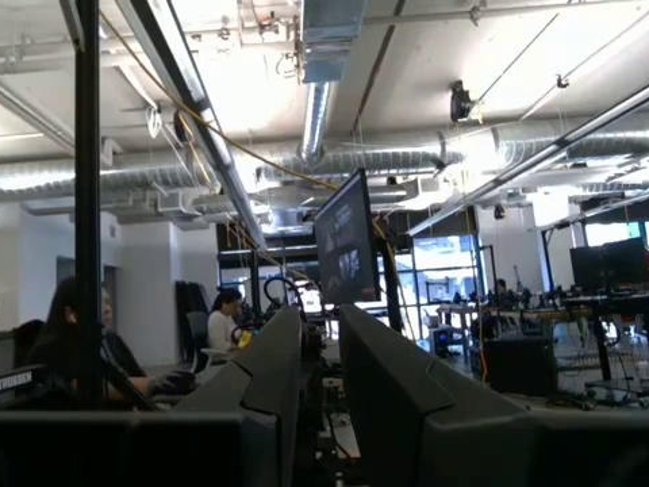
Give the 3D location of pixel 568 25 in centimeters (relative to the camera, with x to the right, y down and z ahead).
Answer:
(171.6, -154.6, 326.5)

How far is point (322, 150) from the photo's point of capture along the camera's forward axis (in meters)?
4.308

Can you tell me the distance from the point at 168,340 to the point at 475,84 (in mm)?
4178

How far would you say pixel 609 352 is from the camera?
403.4 cm

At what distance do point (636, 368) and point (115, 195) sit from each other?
505.7cm

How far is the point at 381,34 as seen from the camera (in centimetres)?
315.3

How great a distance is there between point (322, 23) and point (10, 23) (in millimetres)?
1835

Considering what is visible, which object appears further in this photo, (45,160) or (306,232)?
(306,232)

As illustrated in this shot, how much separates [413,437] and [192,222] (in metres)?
5.664

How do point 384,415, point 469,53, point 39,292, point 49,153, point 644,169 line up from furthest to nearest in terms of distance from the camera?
point 644,169 → point 39,292 → point 49,153 → point 469,53 → point 384,415

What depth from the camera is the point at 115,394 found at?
74.9 centimetres

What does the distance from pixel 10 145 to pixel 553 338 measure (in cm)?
508.5

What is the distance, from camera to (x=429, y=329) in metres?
5.105

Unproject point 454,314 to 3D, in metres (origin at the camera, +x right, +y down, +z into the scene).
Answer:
(1.464, 0.805, 5.127)

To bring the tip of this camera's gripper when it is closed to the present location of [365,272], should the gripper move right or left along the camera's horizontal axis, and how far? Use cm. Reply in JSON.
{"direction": "right", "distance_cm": 10.9}

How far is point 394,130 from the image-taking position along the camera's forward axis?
4.518 m

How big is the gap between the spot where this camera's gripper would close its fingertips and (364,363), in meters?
0.028

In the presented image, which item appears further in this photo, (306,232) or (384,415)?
(306,232)

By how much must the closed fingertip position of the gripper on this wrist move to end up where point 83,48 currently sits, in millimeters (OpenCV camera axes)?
(-446, -381, 658)

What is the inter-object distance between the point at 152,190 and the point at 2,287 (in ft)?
6.274

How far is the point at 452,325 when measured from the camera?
16.705 feet

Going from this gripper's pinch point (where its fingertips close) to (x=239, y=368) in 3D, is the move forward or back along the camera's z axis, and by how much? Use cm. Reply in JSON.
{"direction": "back", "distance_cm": 3.9}

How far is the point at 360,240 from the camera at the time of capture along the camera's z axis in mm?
1232

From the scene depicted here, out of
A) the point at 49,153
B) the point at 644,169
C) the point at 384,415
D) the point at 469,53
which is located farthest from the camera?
the point at 644,169

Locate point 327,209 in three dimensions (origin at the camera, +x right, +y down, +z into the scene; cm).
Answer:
(0.8, -11.9, 151.9)

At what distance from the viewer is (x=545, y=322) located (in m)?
4.464
